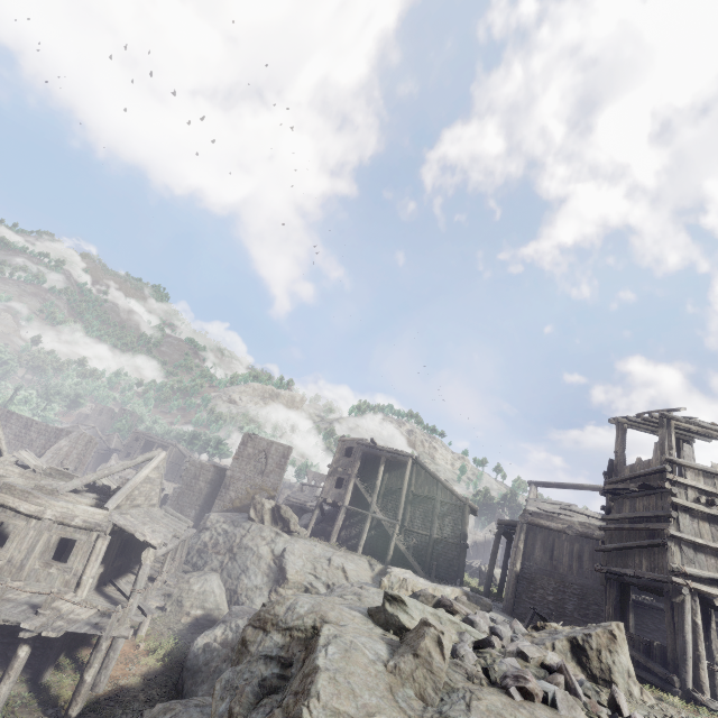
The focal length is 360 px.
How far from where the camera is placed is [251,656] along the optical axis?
6.71 meters

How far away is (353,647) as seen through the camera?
5.80 m

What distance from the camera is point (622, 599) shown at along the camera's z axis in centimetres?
1338

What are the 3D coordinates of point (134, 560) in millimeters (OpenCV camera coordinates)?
(-13246, 11859, 21141)

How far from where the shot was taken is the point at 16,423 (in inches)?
1433

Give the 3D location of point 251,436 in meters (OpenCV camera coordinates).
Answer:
(-12.70, 9.24, 42.56)

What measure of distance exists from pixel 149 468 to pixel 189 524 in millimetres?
8865

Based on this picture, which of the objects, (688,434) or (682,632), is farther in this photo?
(688,434)

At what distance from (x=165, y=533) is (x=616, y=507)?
20042mm

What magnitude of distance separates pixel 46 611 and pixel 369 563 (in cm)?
1907

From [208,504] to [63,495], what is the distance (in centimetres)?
2527

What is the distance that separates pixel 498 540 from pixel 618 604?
1385cm

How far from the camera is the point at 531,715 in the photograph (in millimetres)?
5281

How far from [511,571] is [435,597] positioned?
14015 mm

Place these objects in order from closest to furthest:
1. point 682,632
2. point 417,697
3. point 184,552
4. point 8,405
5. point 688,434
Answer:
point 417,697, point 682,632, point 688,434, point 184,552, point 8,405

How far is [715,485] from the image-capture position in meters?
12.0

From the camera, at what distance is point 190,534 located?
944 inches

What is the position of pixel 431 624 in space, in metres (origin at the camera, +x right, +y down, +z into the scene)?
(1.24, 4.56, 6.17)

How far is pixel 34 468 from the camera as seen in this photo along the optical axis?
818 inches

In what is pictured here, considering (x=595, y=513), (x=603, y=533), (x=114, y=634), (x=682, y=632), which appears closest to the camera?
(x=682, y=632)

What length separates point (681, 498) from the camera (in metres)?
11.7

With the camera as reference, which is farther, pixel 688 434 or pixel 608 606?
pixel 688 434

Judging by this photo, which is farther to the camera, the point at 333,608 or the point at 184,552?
the point at 184,552
